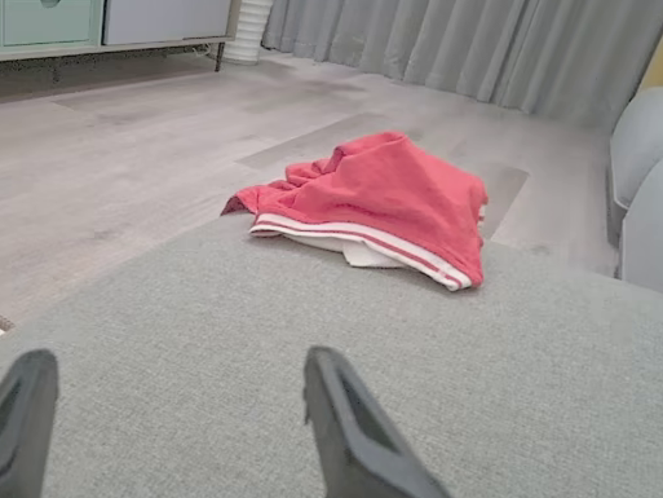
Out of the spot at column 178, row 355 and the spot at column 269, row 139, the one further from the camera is the spot at column 269, row 139.
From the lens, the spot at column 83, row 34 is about 2.1 m away.
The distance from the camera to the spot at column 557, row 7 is 3.6 m.
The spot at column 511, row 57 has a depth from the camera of 3.8 m.
